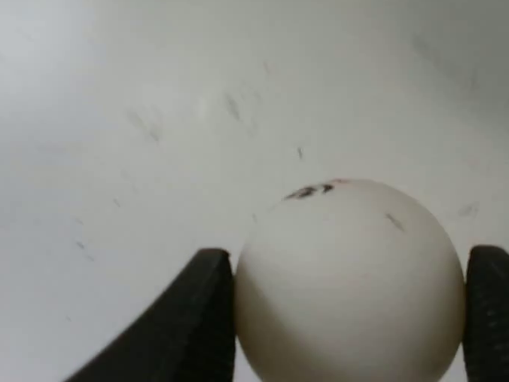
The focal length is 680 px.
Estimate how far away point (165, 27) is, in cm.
18.9
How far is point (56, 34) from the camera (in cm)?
19.5
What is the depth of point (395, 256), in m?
0.106
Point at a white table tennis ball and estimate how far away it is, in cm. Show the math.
Location: (349, 285)
Opposite edges: (235, 280), (462, 280)
Size in the image = 462 − 235 = 227 px
Real size ≈ 3.7 cm
Distance = focal length × real size ÷ size in the image = 680 × 3.7 ÷ 227 = 11.1 cm
